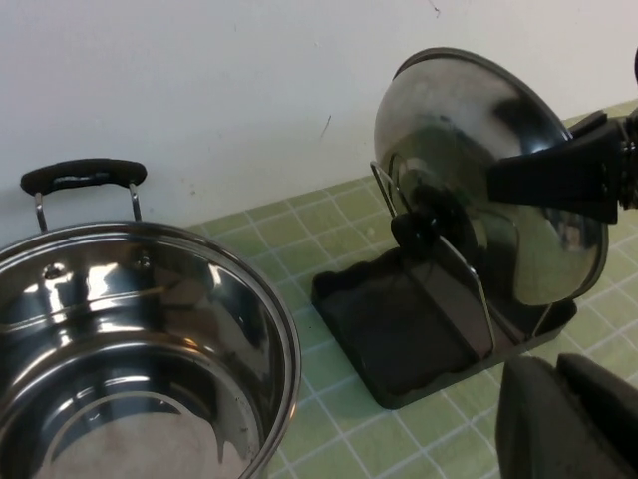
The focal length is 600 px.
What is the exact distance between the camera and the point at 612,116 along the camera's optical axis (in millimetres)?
819

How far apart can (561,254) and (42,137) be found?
389 mm

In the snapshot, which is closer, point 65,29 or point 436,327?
point 65,29

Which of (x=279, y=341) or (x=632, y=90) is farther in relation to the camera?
(x=632, y=90)

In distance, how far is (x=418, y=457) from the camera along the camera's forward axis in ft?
1.621

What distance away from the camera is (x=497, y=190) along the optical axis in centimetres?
37.8

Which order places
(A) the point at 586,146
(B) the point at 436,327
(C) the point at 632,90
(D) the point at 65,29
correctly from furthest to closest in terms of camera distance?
1. (C) the point at 632,90
2. (B) the point at 436,327
3. (D) the point at 65,29
4. (A) the point at 586,146

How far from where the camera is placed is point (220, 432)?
18.56 inches

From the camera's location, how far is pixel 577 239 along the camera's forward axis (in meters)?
0.371

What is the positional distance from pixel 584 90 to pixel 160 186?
0.537 m

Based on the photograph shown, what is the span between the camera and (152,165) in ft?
1.771

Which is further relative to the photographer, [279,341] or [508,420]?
[279,341]

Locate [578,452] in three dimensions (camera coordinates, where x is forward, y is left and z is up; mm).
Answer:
(79, -34, -27)

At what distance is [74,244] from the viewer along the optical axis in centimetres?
44.8

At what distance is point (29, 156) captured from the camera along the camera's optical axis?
48.1 cm

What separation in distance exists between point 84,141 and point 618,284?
0.559m

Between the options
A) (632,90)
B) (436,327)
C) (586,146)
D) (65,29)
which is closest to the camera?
(586,146)

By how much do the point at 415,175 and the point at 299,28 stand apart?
0.551 feet

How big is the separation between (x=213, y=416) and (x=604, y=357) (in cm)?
37.5

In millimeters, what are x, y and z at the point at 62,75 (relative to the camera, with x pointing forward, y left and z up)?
(444, 185, 126)

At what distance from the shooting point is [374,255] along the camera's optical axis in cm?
65.3

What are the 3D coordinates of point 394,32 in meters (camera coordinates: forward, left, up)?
(0.567, -0.074, 0.202)

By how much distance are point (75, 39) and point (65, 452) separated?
11.90 inches
